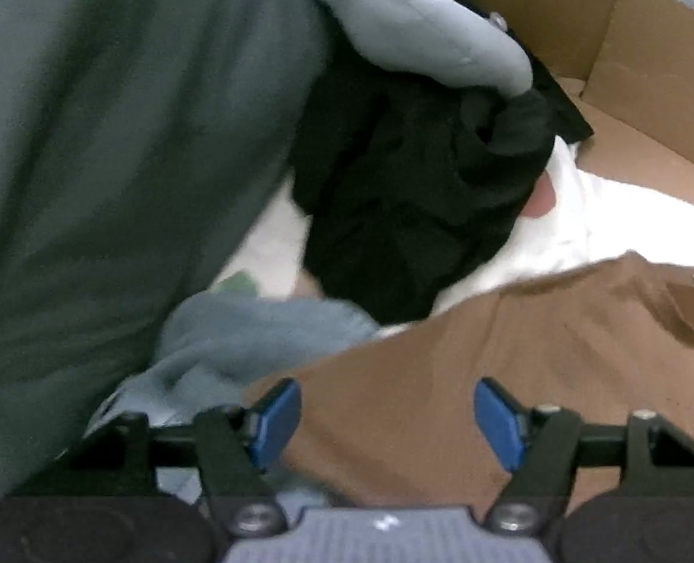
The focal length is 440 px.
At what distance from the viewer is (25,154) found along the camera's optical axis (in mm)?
216

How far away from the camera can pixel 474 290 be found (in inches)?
15.24

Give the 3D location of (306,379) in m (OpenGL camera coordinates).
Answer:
(-0.033, -0.078, -0.343)

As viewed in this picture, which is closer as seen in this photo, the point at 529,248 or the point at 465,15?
the point at 465,15

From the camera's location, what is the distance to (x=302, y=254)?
0.425 metres

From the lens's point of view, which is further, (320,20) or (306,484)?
(320,20)

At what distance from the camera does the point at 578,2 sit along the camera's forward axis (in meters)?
0.424

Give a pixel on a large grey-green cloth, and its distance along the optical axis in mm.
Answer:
(64, 102), 226 mm

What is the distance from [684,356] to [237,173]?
1.529ft

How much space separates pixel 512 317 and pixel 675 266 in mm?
212

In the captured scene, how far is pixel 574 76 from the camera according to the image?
0.533 m

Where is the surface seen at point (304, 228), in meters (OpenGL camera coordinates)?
(-0.041, 0.051, -0.424)

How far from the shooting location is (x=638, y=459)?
0.062 meters

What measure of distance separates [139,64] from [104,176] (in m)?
0.084

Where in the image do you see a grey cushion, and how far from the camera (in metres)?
(408, 13), 0.323 metres

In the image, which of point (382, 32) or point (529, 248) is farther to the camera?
point (529, 248)

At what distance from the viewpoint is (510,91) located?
1.220 feet

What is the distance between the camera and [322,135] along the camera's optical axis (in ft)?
1.262

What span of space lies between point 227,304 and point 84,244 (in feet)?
0.489
